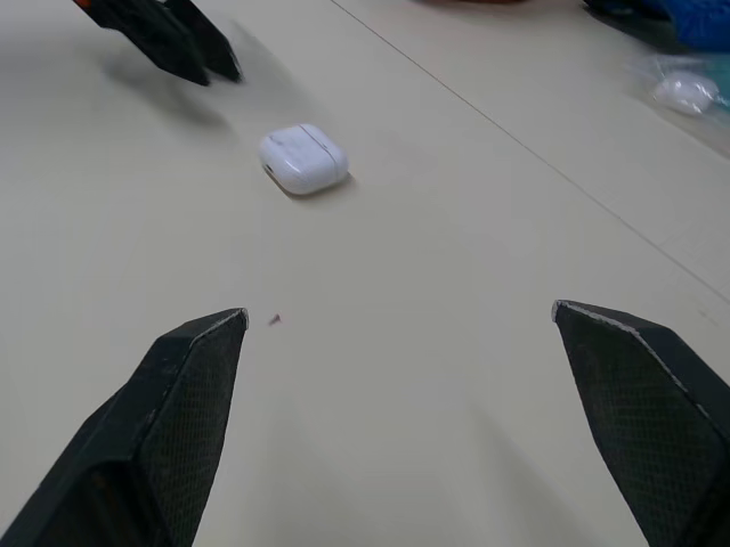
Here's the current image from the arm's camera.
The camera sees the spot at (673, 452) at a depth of 65 mm.
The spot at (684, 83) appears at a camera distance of 404 mm.
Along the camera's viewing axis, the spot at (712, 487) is 60 mm out.
